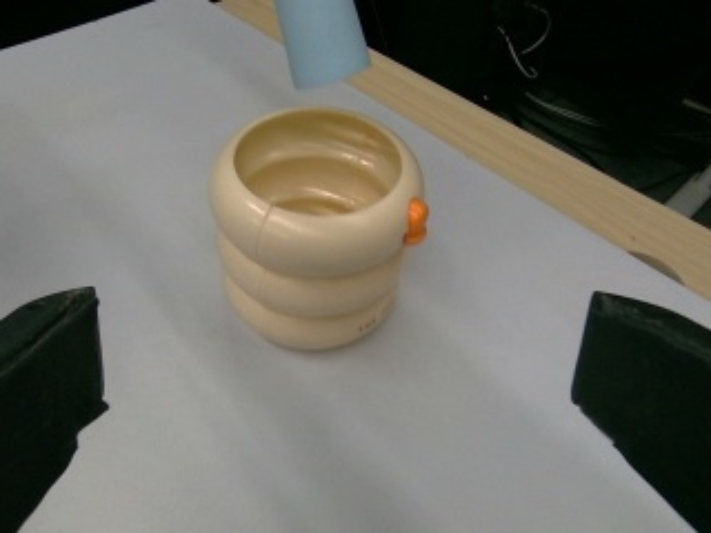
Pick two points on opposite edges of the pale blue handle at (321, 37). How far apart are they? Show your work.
Physical span ≈ 2.8 cm
Edge pixels: (285, 46), (361, 29)
Apparent span = √((361 - 285)² + (46 - 29)²) = 78 px
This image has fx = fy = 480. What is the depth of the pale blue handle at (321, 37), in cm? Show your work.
Depth = focal length × physical span / apparent span = 480 × 2.8 / 78 = 17.2 cm
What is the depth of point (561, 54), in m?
1.38
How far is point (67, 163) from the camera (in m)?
0.38
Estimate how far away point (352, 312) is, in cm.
24.5
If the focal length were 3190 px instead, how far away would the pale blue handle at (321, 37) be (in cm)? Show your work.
Depth = focal length × physical span / apparent span = 3190 × 2.8 / 78 = 114.5 cm
